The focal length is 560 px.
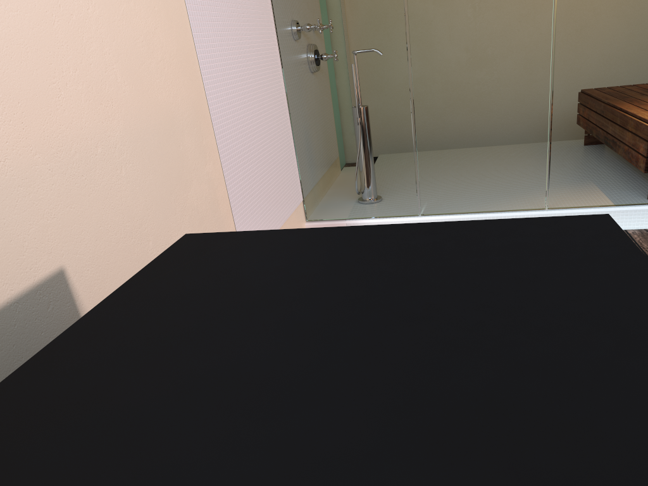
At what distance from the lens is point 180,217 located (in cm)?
180

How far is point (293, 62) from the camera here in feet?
9.75

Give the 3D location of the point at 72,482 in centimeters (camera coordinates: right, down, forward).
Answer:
(-22, 19, 50)

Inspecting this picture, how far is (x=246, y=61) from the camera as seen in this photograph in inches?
97.4

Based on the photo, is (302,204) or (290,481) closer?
(290,481)

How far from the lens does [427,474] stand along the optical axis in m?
0.46

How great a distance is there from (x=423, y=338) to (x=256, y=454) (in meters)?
0.25

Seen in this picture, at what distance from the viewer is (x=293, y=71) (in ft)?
9.82

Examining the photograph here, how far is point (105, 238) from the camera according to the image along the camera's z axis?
1409 millimetres

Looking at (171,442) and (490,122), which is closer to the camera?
(171,442)

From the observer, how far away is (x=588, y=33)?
2.66m

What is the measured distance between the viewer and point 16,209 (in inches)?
44.2

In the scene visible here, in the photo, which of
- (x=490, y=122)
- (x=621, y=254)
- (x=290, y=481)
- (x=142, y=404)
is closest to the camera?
(x=290, y=481)

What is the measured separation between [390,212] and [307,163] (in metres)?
0.55

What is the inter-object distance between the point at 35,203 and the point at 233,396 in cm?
82

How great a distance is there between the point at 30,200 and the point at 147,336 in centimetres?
61

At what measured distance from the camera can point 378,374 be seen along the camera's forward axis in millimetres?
598

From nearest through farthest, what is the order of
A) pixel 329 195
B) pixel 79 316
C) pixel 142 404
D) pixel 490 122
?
pixel 142 404 < pixel 79 316 < pixel 490 122 < pixel 329 195

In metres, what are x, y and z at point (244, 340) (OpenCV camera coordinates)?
(-0.10, 0.09, 0.70)

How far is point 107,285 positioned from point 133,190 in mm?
289

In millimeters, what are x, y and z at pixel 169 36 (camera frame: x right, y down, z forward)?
(-497, -738, 1807)

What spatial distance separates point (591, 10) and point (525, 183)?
0.86 m

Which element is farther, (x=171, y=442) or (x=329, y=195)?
(x=329, y=195)
